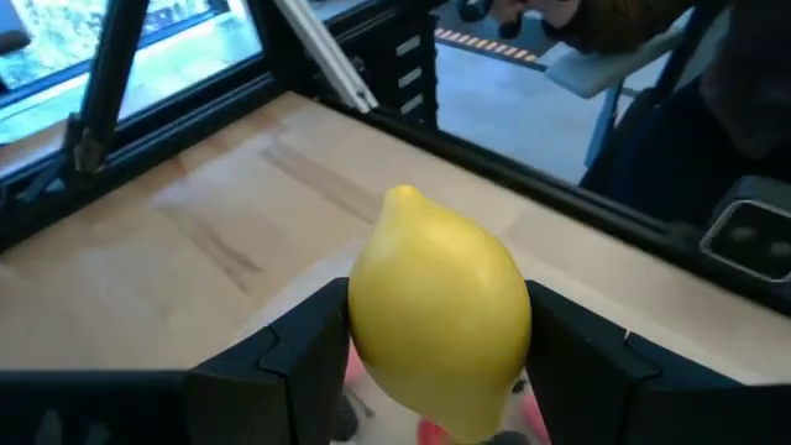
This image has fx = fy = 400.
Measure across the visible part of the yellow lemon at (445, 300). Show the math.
Real size ≈ 4.5 cm
Edges: (401, 403), (479, 225)
Apparent size = √((479 − 401)² + (403 − 225)²) = 194 px
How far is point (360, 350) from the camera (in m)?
0.094
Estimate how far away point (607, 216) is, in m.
0.282
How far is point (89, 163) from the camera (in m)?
0.330
